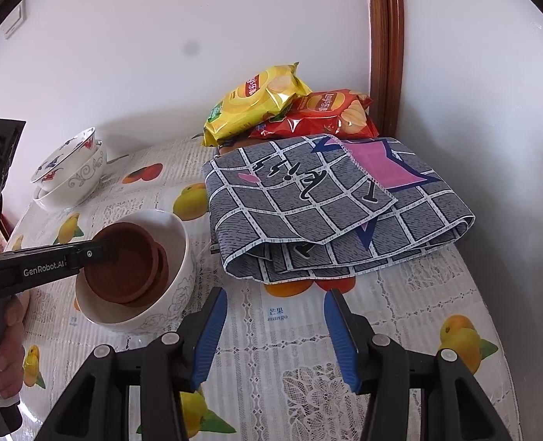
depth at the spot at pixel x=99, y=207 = 0.325 m
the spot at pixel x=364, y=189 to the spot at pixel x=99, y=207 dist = 0.396 m
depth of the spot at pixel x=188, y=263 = 0.171 m
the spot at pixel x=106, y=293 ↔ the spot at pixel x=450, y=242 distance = 0.323 m
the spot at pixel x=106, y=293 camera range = 0.158 m
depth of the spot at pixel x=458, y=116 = 0.273 m
